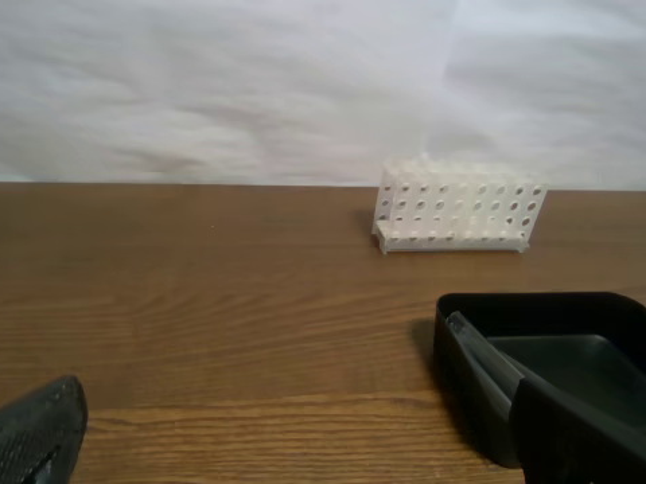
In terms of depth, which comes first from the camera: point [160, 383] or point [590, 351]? point [160, 383]
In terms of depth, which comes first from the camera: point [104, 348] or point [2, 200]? point [104, 348]
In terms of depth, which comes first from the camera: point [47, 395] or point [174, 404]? point [47, 395]
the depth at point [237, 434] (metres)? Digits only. 0.277
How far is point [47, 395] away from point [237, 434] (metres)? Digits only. 0.217
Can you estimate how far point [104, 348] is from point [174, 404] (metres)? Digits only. 0.082
